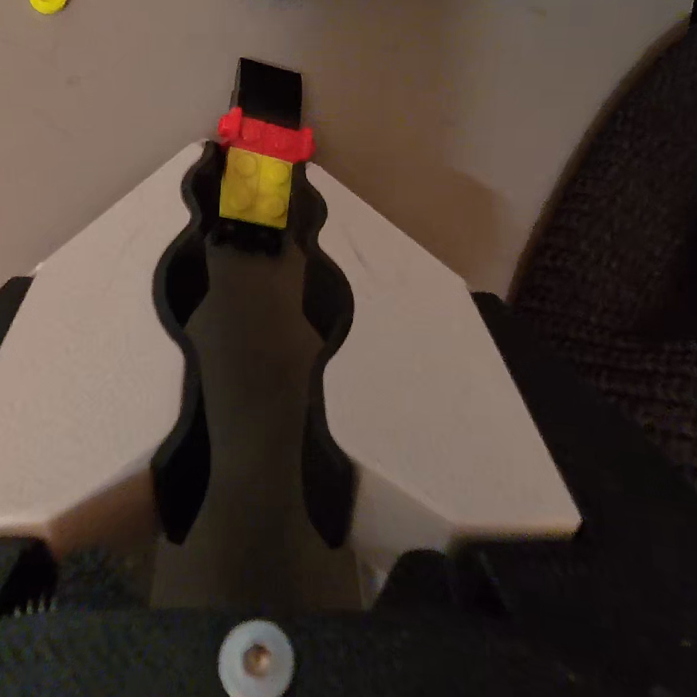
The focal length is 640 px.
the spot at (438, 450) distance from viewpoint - 7.7 centimetres
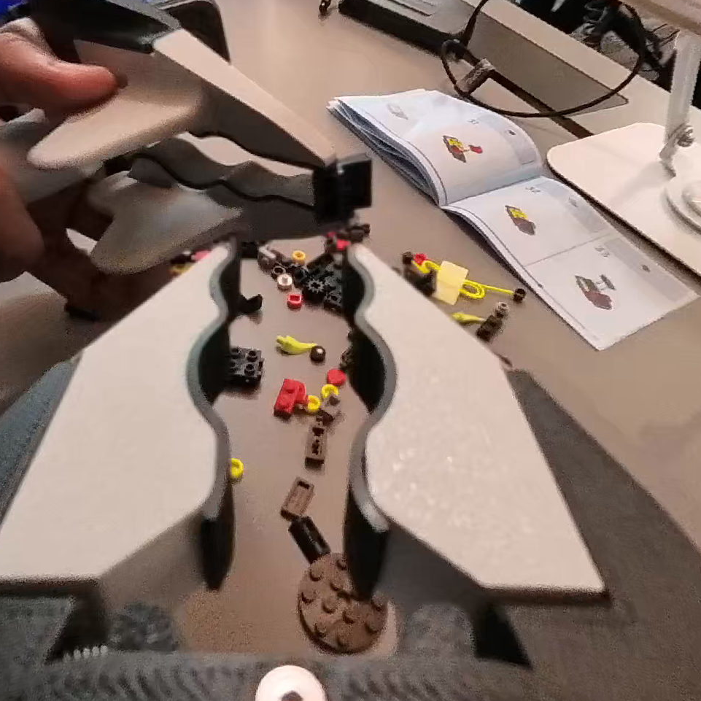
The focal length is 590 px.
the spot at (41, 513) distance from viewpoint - 6.9 centimetres
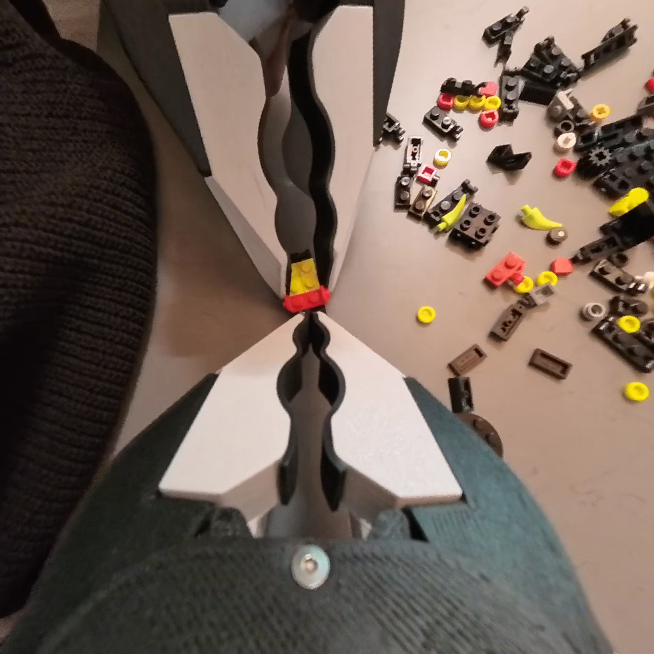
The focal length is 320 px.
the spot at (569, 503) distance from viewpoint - 14.3 centimetres
